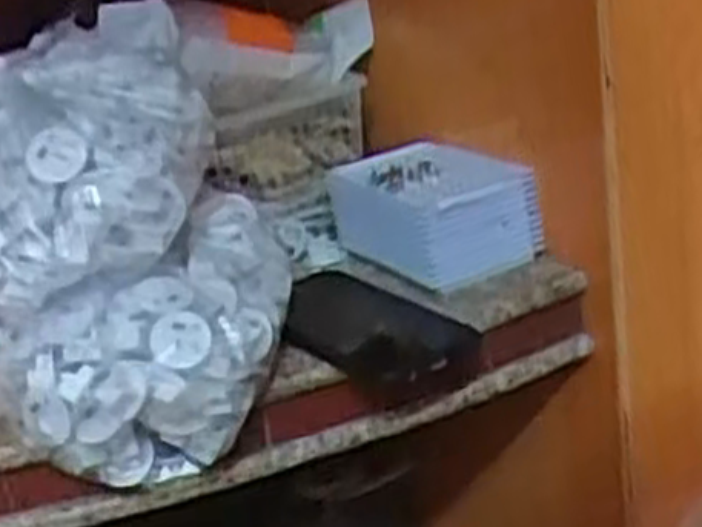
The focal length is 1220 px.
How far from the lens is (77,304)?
0.684m

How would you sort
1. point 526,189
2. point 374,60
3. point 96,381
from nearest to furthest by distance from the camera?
1. point 96,381
2. point 526,189
3. point 374,60

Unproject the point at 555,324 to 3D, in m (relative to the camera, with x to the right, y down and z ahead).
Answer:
(0.140, 0.042, 0.833)

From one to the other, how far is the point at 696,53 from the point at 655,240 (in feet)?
0.415

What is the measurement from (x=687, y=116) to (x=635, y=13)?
3.86 inches

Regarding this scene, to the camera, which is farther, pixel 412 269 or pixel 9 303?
pixel 412 269

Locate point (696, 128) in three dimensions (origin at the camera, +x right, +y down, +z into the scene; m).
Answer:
(0.231, -0.091, 0.813)

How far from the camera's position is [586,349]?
862 mm

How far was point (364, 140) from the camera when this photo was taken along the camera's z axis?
101.8cm

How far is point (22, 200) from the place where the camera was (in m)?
0.659

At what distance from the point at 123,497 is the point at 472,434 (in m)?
0.422

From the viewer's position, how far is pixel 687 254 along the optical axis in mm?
838

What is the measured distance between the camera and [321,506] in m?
1.093

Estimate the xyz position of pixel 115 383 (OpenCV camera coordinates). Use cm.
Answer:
(-12.6, 6.4, 65.6)

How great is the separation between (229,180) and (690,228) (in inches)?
12.97

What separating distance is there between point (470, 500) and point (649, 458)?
0.789 ft

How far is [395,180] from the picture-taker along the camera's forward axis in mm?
872

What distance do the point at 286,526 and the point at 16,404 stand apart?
46.9 centimetres

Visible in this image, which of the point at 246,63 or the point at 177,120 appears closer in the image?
the point at 177,120

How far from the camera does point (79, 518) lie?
71.7 cm

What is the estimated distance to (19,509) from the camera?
706 mm

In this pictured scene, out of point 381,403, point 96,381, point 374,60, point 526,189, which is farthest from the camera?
point 374,60

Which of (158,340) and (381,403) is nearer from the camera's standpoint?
(158,340)
